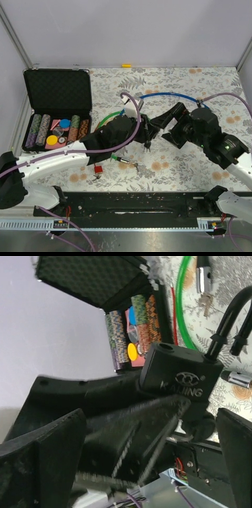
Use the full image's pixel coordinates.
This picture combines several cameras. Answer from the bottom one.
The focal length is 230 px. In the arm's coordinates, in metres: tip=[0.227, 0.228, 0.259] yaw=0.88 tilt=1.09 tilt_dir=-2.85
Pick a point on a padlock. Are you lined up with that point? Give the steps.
Padlock: at (182, 379)
Spot straight below the gripper: (151, 412)
Gap right in the picture ≈ 0.002 m
Gap up in the picture ≈ 0.018 m
Picture right, in the arm's axes = (cos(yaw), sin(yaw)) = (cos(0.88), sin(0.88)) = (0.637, 0.771)
Picture up, in the arm's axes = (-sin(yaw), cos(yaw)) = (-0.771, 0.637)
Move = gap right × picture right + gap up × picture up = 0.002 × (0.637, 0.771) + 0.018 × (-0.771, 0.637) = (-0.013, 0.013) m
Target = tip + move = (0.227, 0.228) + (-0.013, 0.013) = (0.214, 0.241) m
Distance to move = √((-0.013)² + 0.013²) = 0.018 m
Lined up (within 0.02 m)? 0.018 < 0.02, so yes
